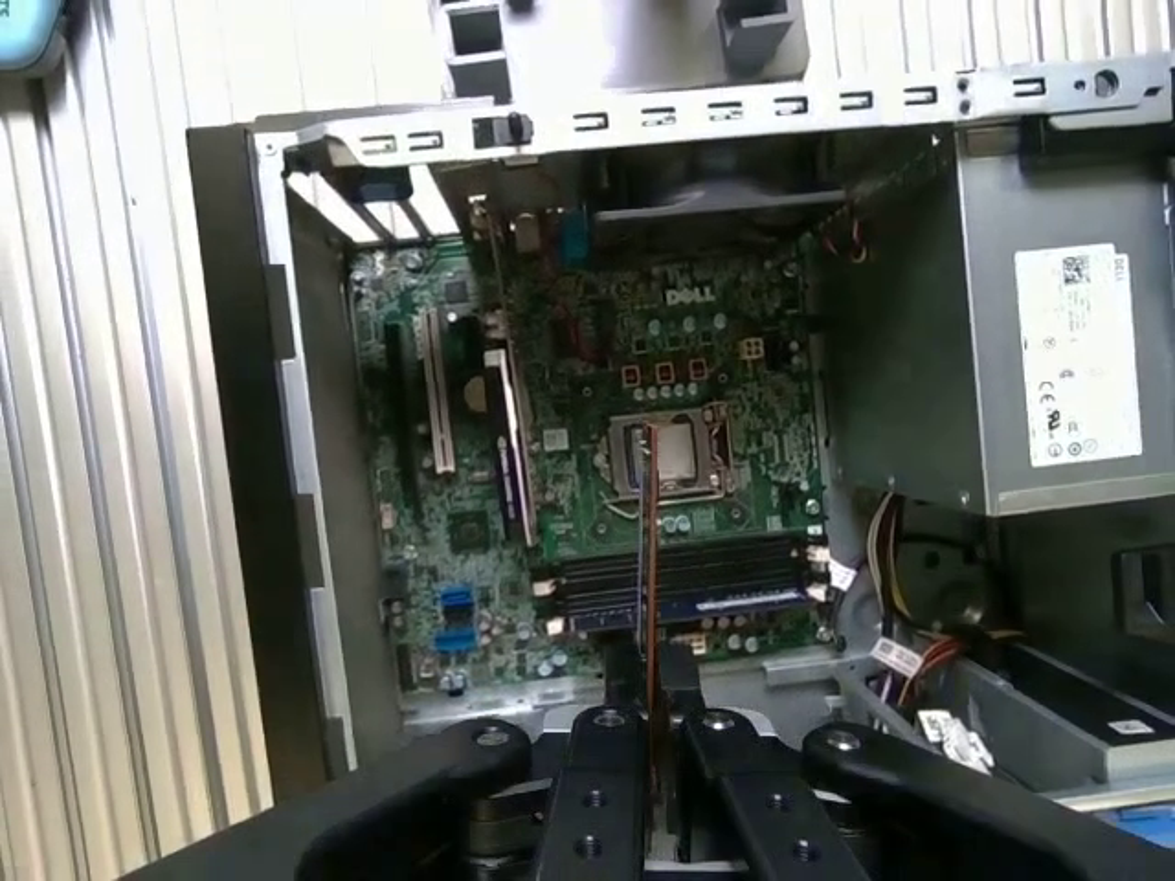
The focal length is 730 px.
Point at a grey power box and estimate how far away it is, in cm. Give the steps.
Pixel: (1001, 368)
Edge pixels: (993, 131), (1008, 512)
Span in pixels = sqrt((1008 - 993)^2 + (512 - 131)^2) = 381 px
Physical span ≈ 13.7 cm
Distance = focal length * physical span / span in pixels = 730 * 13.7 / 381 = 26.2 cm
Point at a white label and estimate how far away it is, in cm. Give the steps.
Pixel: (1071, 289)
Edge pixels: (1070, 248), (1087, 461)
Span in pixels = sqrt((1087 - 1070)^2 + (461 - 248)^2) = 214 px
Physical span ≈ 7.7 cm
Distance = focal length * physical span / span in pixels = 730 * 7.7 / 214 = 26.3 cm
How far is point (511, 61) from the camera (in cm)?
39.3
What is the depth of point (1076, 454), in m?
0.263
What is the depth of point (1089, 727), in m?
0.284
